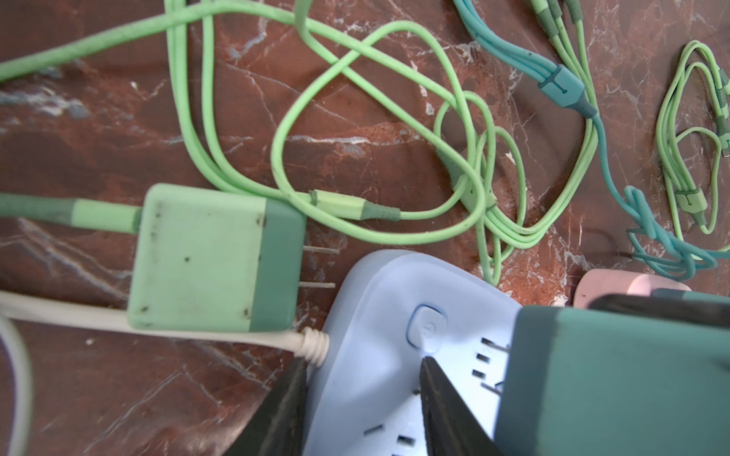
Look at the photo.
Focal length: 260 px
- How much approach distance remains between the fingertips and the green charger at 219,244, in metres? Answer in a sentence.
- Measured along the approach axis, the fingertips are short of the green charger at 219,244 by 0.006 m.
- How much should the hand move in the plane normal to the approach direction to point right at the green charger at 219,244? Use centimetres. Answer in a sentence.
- It's 4.3 cm left and 4.9 cm up in the gripper's frame.
